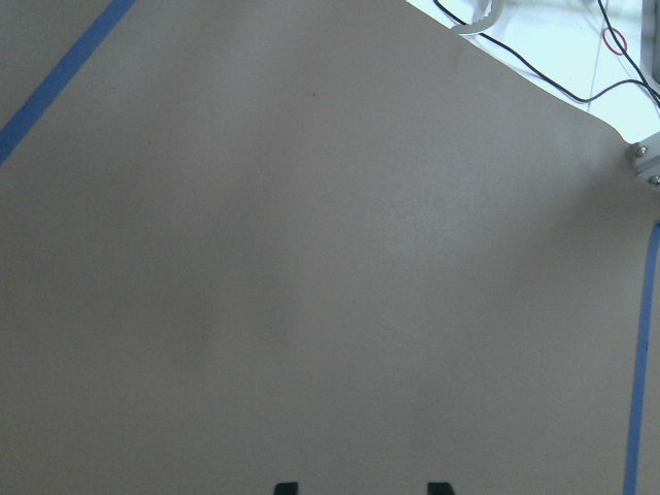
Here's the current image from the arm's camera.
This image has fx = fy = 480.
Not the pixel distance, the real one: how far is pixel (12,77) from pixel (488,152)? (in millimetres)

The distance is about 288 millimetres.

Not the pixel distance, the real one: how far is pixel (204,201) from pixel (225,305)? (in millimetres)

The distance is about 57 millimetres.

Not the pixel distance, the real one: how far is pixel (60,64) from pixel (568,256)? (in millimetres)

The distance is about 334 millimetres.

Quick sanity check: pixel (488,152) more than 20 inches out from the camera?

no

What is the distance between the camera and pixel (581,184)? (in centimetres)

Maybe 36.0 centimetres.

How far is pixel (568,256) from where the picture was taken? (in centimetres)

Its depth is about 33.4 centimetres.

